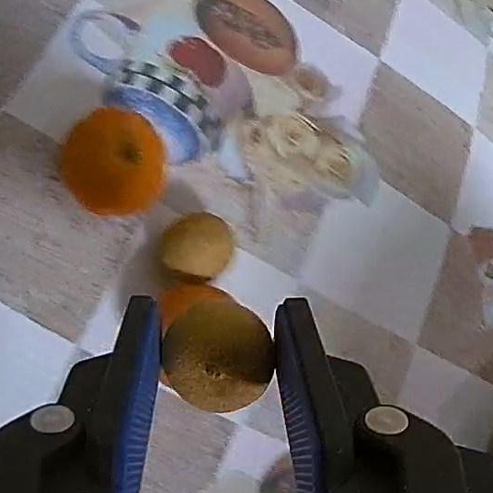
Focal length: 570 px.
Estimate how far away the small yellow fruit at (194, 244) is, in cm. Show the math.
Physical span ≈ 2.6 cm
Edges: (161, 238), (232, 251)
Span in pixels = √((232 − 161)² + (251 − 238)²) = 72 px
Distance = focal length × physical span / span in pixels = 570 × 2.6 / 72 = 20.6 cm
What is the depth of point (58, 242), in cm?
19.4
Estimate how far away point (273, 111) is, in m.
0.241
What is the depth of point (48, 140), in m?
0.204
